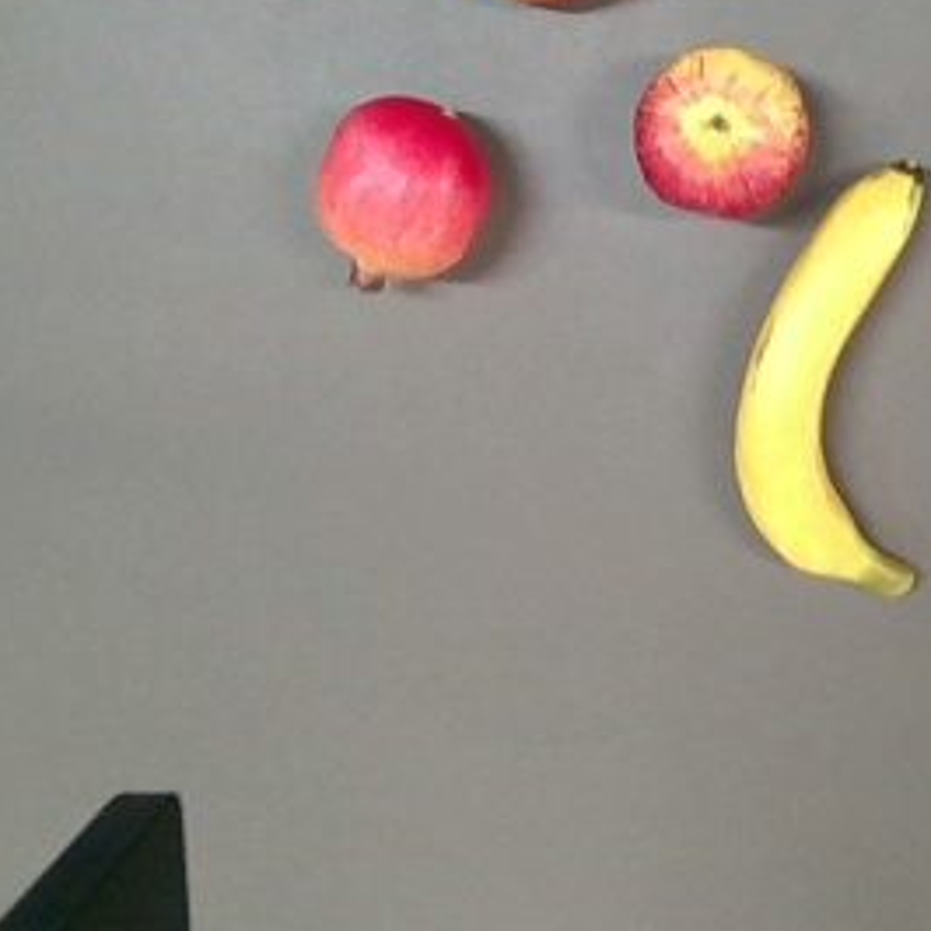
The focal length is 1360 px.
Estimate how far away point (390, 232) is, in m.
0.579
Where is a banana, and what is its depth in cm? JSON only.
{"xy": [841, 271], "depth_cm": 58.1}
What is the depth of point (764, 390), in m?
0.589
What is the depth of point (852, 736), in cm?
63.9
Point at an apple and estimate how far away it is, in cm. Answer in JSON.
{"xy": [722, 131], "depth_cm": 55.5}
